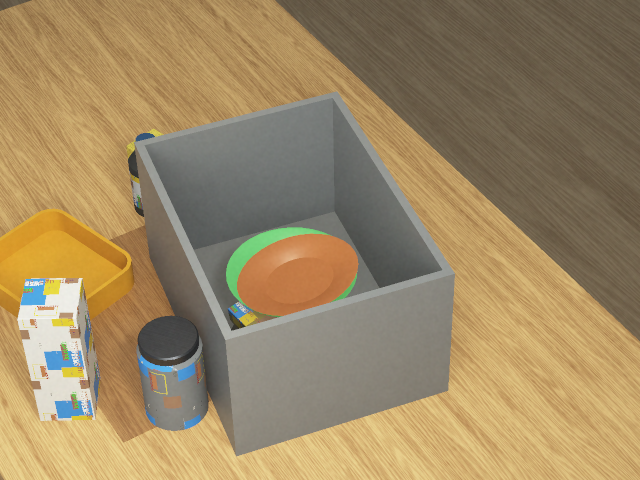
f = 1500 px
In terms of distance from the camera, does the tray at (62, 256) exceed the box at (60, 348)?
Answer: yes
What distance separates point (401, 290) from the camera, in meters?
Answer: Point (401, 290) sits about 1.84m away.
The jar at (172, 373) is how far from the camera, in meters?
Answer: Estimated at 1.88m.
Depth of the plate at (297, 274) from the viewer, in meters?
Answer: Roughly 2.04m.
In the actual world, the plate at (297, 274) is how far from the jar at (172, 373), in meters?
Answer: Estimated: 0.25m.
